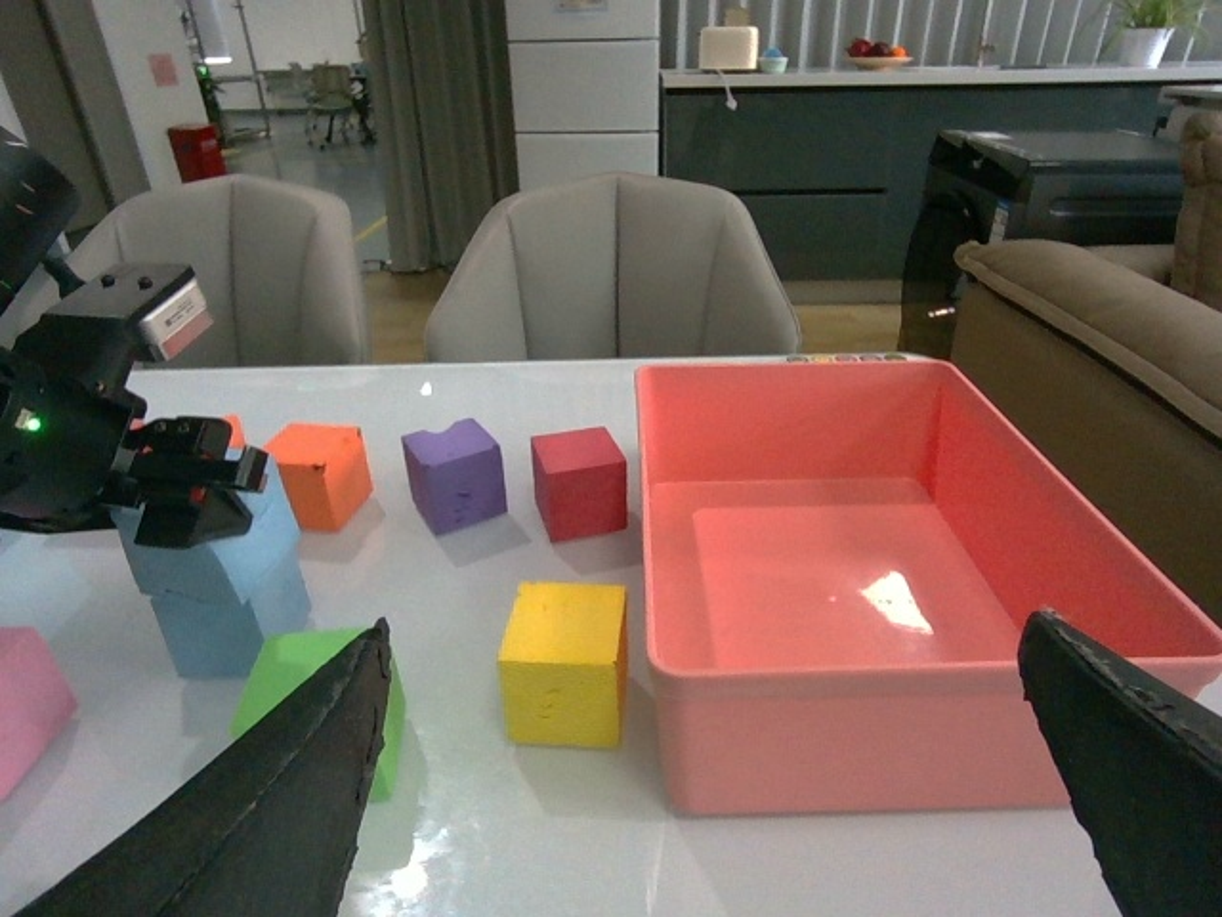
I'd like to know the width of the yellow cube. ~6.3 centimetres
Is the pink bin @ (860, 535) or is the blue block @ (222, 572) the farther one from the camera? The pink bin
